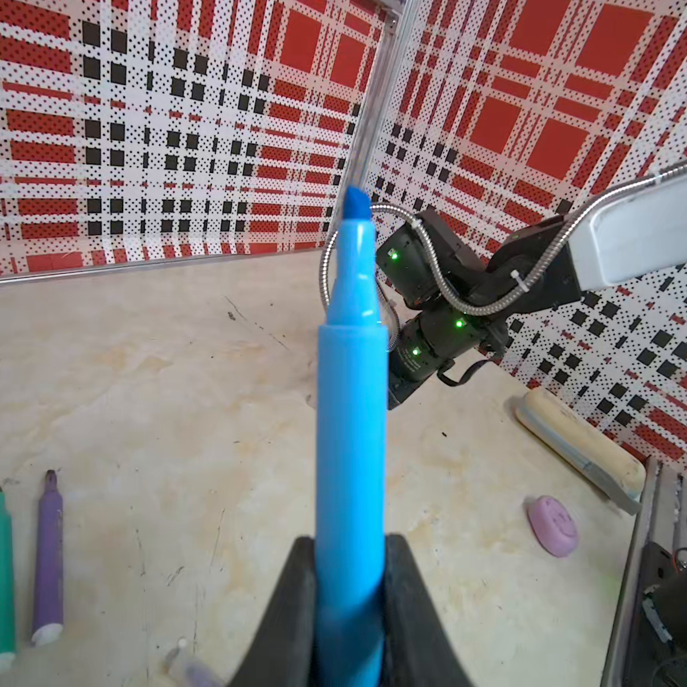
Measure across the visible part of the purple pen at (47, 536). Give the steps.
Physical size: about 11.8 cm
Edge pixels: (47, 470), (47, 643)
Apparent size = 643 - 470 = 173 px
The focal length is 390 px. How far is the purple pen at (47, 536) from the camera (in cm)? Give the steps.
Depth = focal length * physical size / apparent size = 390 * 11.8 / 173 = 26.6 cm
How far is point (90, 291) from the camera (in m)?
0.51
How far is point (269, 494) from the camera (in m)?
0.37
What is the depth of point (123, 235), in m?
0.61
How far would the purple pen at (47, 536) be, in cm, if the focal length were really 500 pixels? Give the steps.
Depth = focal length * physical size / apparent size = 500 * 11.8 / 173 = 34.1 cm
